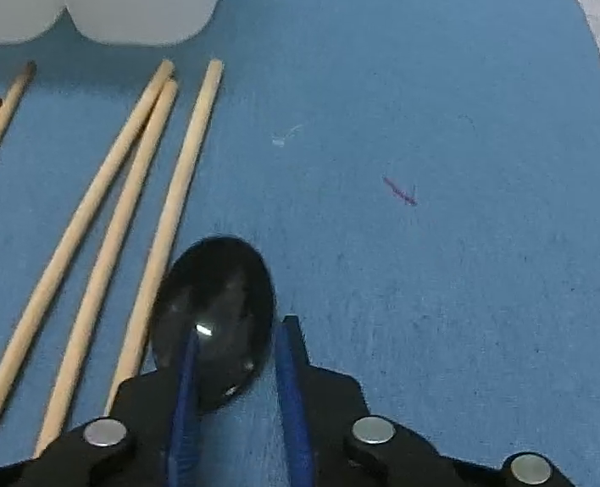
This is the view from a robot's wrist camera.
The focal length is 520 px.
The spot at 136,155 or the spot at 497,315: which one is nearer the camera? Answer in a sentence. Of the two, the spot at 136,155 and the spot at 497,315, the one nearest the camera is the spot at 497,315.
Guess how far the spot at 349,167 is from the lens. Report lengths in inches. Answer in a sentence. The spot at 349,167 appears at a camera distance of 6.7 inches.
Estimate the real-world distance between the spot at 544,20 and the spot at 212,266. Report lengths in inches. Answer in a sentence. Measured point to point, the spot at 544,20 and the spot at 212,266 are 7.4 inches apart.
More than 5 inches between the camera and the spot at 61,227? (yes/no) Yes
